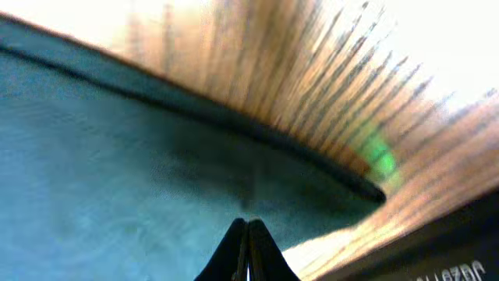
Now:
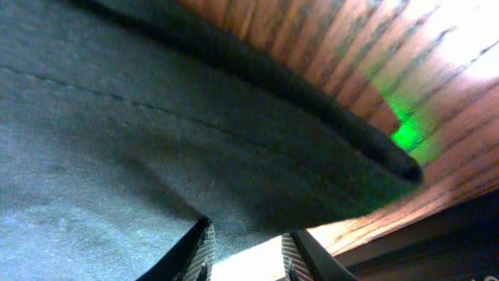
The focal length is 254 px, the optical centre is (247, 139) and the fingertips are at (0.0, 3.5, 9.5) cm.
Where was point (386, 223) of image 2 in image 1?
[377, 236]
